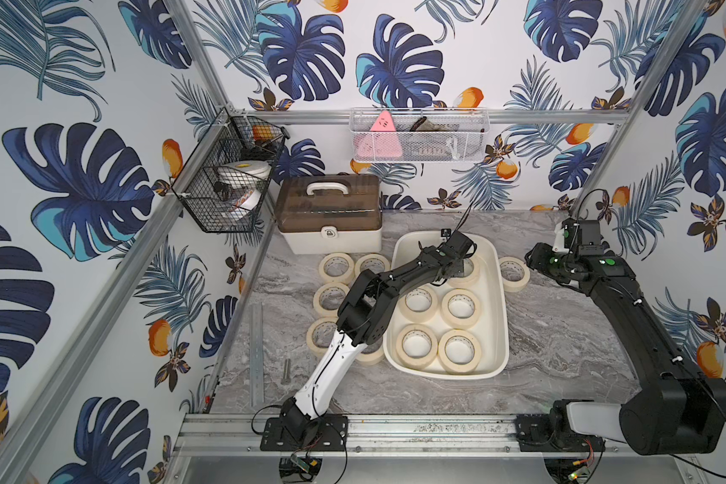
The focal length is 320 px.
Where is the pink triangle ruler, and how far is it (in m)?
(381, 141), 0.885 m
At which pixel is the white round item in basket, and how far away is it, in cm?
(242, 173), 80.6 cm
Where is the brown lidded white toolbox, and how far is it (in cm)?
(321, 215), 98.4 cm
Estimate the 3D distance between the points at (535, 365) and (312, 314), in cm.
65.7
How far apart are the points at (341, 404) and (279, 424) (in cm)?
15.1
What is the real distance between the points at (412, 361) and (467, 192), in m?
0.661
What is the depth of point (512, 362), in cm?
87.5
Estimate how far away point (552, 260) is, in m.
0.711
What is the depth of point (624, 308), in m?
0.502
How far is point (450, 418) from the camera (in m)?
0.787
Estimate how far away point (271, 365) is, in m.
0.871
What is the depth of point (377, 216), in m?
0.986
